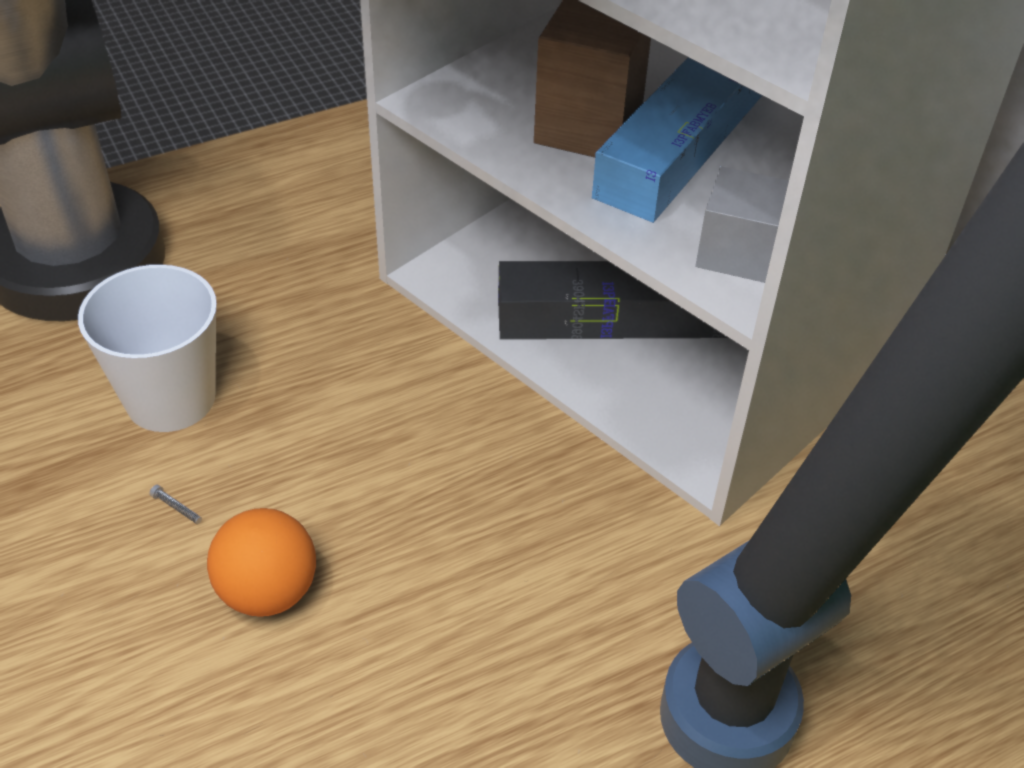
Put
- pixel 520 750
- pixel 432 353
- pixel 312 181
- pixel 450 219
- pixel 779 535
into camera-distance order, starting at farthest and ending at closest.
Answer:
pixel 312 181 > pixel 450 219 > pixel 432 353 > pixel 520 750 > pixel 779 535

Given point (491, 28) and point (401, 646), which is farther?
point (491, 28)

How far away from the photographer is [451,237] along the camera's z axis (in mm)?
1030

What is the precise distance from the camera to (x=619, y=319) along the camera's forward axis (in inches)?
36.92

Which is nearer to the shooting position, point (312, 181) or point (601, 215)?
point (601, 215)

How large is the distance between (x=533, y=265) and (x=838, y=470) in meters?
0.47

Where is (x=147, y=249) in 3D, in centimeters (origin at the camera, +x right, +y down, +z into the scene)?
(-28.5, -10.5, 97.4)

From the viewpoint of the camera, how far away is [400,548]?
82.6 cm

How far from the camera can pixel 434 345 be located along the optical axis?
3.137 ft

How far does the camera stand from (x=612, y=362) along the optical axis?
3.073 ft

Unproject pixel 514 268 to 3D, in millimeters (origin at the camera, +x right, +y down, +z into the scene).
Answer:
(2, -88, 945)

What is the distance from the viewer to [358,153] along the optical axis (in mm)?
1119

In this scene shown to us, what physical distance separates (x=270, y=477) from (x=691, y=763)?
34.4 cm

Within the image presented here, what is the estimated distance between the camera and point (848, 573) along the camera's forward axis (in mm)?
580

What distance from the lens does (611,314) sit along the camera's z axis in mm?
934

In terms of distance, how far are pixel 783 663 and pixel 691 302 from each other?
0.22m

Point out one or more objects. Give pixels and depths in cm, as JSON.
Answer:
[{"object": "block", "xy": [587, 78], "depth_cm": 79.7}, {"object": "box", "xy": [587, 304], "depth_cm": 92.5}]
